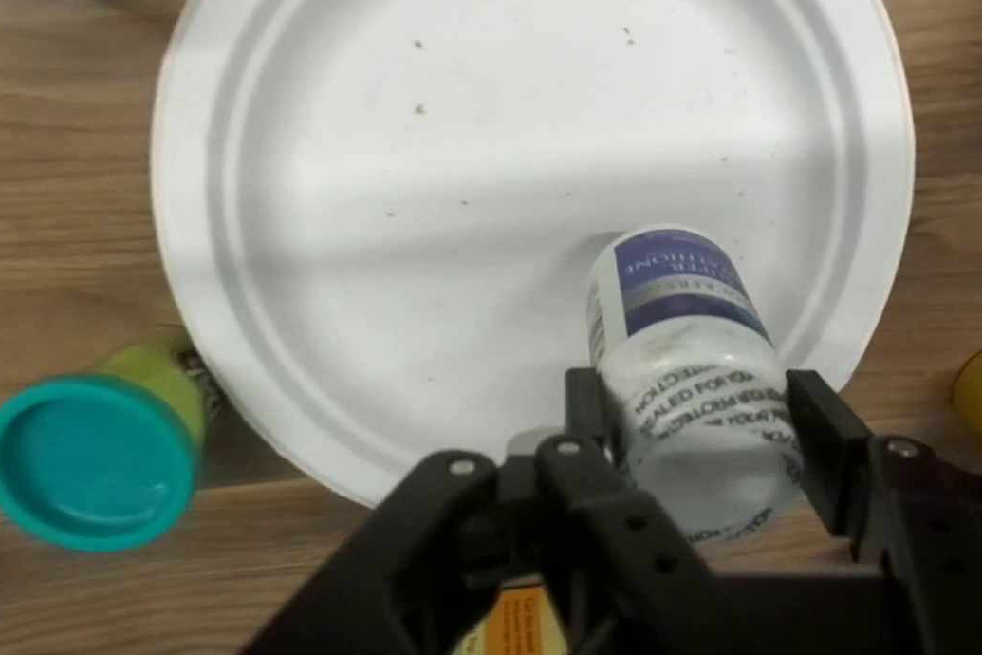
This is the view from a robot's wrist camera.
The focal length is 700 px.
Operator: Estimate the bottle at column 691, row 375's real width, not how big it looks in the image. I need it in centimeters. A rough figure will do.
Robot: 4
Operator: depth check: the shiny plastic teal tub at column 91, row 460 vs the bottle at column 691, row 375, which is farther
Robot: shiny plastic teal tub
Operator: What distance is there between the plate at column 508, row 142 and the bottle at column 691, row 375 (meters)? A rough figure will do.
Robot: 0.10
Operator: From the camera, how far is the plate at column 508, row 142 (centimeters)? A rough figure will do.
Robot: 21
